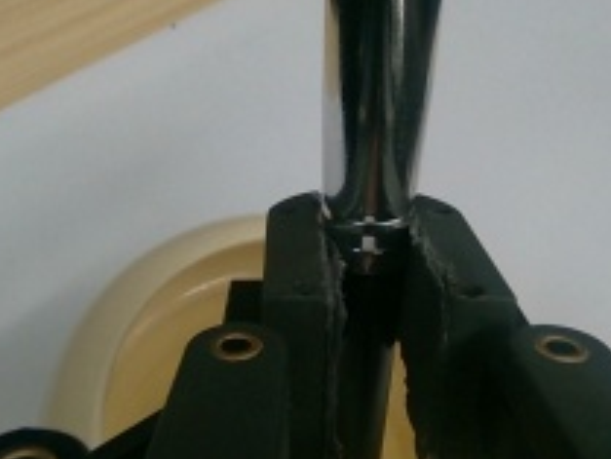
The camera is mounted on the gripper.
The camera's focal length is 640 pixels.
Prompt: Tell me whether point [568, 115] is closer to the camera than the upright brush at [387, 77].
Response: No

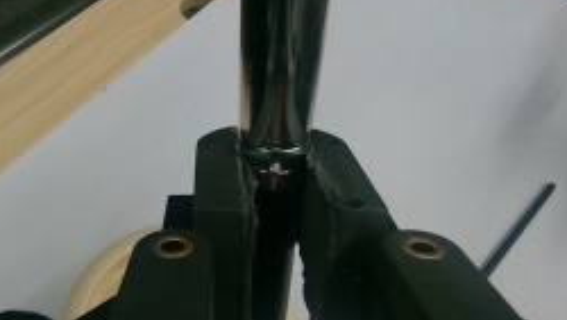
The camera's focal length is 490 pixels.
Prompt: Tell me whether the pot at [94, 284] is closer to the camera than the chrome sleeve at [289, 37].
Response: No

